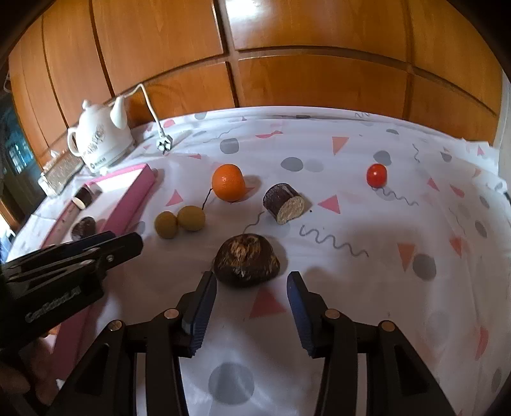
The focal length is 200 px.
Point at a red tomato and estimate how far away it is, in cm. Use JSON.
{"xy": [377, 172], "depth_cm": 19.5}
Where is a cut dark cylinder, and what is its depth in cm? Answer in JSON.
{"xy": [283, 201], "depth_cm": 17.3}
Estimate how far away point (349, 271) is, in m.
0.144
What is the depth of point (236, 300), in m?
0.141
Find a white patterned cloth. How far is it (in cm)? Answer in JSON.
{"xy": [401, 231], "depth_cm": 16.0}
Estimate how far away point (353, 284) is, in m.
0.136
